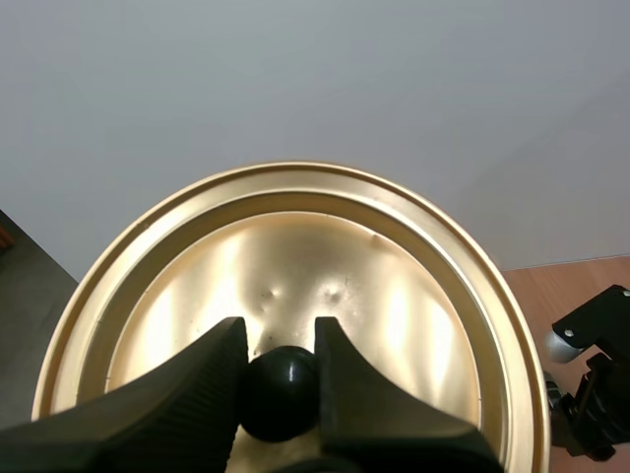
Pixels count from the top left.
* **estimated depth of the spot at (550, 379):** 0.467 m
* **distance the spot at (107, 284) to the spot at (51, 249):** 0.517 m
* **the spot at (107, 284) observed depth:** 0.147 m
